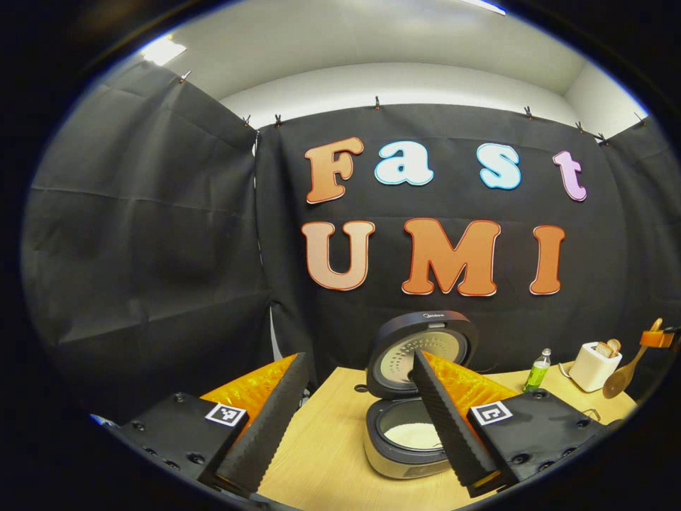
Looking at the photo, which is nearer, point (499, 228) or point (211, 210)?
point (499, 228)

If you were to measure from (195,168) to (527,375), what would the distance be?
5.353 ft

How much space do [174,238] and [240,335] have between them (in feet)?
1.731

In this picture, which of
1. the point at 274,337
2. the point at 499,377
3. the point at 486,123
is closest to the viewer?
the point at 499,377

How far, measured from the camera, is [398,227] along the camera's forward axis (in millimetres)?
838

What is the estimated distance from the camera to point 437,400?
0.287 feet

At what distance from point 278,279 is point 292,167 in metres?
0.631

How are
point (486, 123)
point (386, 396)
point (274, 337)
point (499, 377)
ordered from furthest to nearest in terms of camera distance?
1. point (274, 337)
2. point (486, 123)
3. point (499, 377)
4. point (386, 396)

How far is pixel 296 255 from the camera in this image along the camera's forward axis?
1093 mm

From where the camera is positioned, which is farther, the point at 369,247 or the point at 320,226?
the point at 320,226

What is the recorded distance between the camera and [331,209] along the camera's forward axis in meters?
0.953

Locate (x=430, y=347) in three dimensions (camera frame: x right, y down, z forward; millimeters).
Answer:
(181, 213, 402)

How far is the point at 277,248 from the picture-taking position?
1.084m

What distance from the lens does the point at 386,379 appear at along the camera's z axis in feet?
1.373

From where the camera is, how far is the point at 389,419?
1.250ft

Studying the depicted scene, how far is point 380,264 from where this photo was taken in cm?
86.9

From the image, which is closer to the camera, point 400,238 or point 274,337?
point 400,238

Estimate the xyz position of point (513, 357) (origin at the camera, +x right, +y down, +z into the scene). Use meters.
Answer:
(0.709, 0.480, 0.642)

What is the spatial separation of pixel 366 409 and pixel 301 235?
0.868 meters

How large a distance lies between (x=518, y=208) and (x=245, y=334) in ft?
4.195

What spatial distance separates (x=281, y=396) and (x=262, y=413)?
2.2 centimetres

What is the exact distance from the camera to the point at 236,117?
90.8 cm

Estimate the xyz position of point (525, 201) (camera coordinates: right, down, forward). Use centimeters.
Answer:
(71.0, -24.6, 64.0)
